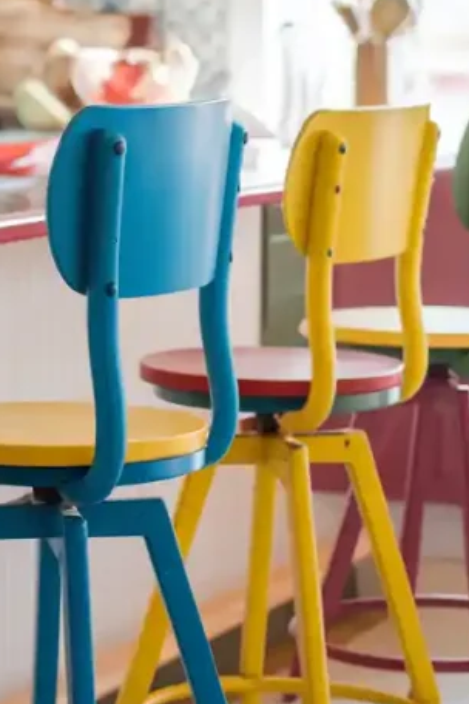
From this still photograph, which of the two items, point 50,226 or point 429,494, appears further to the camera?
point 429,494

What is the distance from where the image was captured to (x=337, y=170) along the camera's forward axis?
2.95 meters

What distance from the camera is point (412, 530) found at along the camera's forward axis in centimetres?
398

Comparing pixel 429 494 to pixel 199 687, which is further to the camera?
pixel 429 494

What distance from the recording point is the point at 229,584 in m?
4.38

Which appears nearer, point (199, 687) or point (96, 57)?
point (199, 687)

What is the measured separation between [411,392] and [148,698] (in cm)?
57

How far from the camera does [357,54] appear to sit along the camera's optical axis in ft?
17.6

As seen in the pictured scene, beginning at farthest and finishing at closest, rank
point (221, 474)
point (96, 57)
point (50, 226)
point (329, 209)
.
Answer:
point (96, 57) > point (221, 474) > point (329, 209) > point (50, 226)

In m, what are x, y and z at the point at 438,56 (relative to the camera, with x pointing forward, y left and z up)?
(5.68, -0.49, 0.71)

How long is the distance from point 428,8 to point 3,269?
95.4 inches

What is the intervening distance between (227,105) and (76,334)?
1227 mm

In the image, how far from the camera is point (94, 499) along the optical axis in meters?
2.46

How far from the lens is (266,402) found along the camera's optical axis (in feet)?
9.98

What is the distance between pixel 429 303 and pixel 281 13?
0.82 m

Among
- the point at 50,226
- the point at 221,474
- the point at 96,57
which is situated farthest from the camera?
the point at 96,57

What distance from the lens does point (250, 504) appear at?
14.8 ft

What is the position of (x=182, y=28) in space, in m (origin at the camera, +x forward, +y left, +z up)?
(5.67, 0.12, 0.78)

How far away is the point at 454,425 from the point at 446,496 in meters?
0.21

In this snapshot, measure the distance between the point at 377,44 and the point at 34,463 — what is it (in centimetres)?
306

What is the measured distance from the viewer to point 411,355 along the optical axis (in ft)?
10.9

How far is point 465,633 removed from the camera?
4.73 m

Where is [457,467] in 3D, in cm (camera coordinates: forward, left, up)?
(541, -51, -26)
